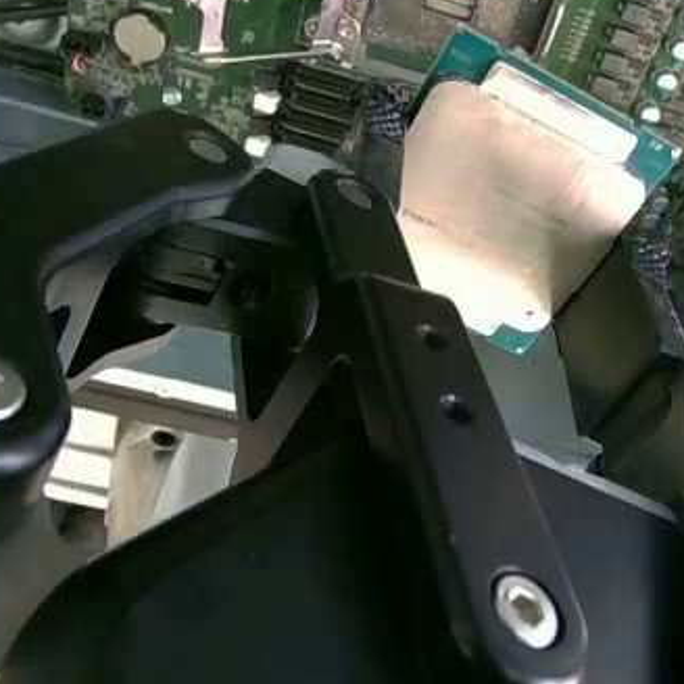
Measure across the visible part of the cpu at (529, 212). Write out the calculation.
Physical size ≈ 4.2 cm
Edge pixels: (403, 139), (604, 255)
Size in the image = √((604 - 403)² + (255 - 139)²) = 232 px
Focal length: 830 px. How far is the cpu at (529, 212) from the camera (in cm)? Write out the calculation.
Distance = focal length × physical size / size in the image = 830 × 4.2 / 232 = 15.0 cm
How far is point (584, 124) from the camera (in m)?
0.14
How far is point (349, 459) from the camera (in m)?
0.07
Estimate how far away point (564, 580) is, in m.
0.07
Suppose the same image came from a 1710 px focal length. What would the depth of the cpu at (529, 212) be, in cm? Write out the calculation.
Distance = focal length × physical size / size in the image = 1710 × 4.2 / 232 = 31.0 cm
